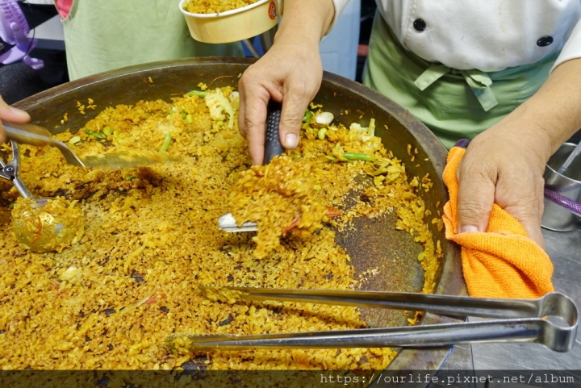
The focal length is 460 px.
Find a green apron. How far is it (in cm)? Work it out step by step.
Location: (447, 87)
Edge pixels: (365, 69), (523, 102)
Size in pixels = sqrt((523 - 365)^2 + (102 - 69)^2) = 161 px
Physical size: about 25.7 cm
Distance from the camera = focal length * physical size / size in pixels = 460 * 25.7 / 161 = 73.4 cm
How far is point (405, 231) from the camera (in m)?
0.639
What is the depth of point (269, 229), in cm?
55.7
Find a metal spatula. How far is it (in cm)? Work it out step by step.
Location: (84, 161)
Edge pixels: (6, 132), (177, 160)
Size in pixels = sqrt((177 - 6)^2 + (160 - 132)^2) = 173 px
Physical size: about 22.9 cm
Distance from the camera = focal length * physical size / size in pixels = 460 * 22.9 / 173 = 60.9 cm
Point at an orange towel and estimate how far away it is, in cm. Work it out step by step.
Location: (496, 250)
Edge pixels: (445, 169), (532, 297)
Size in pixels = sqrt((532 - 445)^2 + (297 - 169)^2) = 155 px
Physical size: about 15.4 cm
Distance from the camera = focal length * physical size / size in pixels = 460 * 15.4 / 155 = 45.7 cm
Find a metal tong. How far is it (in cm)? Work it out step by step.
Location: (445, 334)
Edge pixels: (168, 337), (574, 318)
Size in pixels = sqrt((574 - 168)^2 + (337 - 318)^2) = 406 px
Physical size: about 34.6 cm
Distance from the camera = focal length * physical size / size in pixels = 460 * 34.6 / 406 = 39.2 cm
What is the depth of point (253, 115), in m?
0.591
